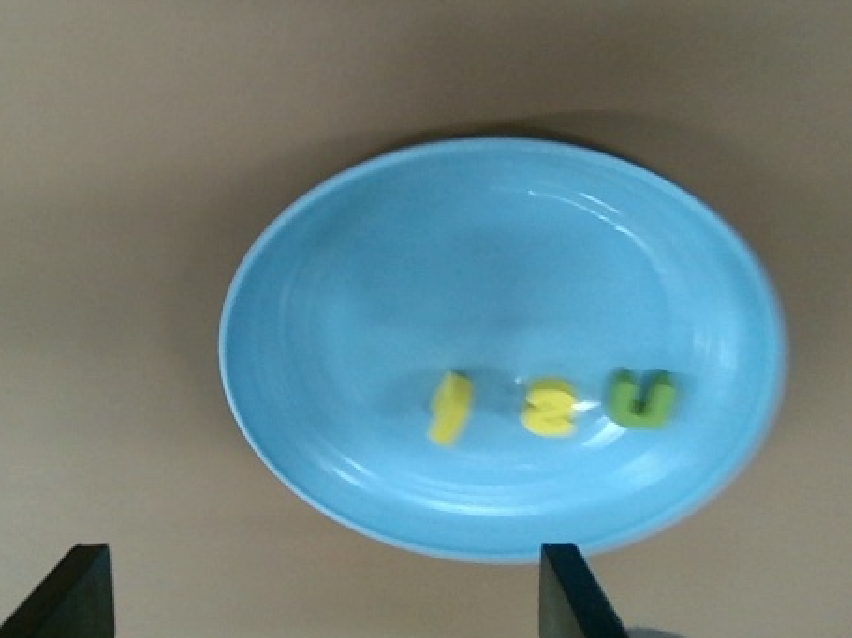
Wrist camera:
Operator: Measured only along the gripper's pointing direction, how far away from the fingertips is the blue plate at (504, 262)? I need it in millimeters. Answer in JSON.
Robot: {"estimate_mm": 95}
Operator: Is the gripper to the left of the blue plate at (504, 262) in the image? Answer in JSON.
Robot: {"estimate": true}
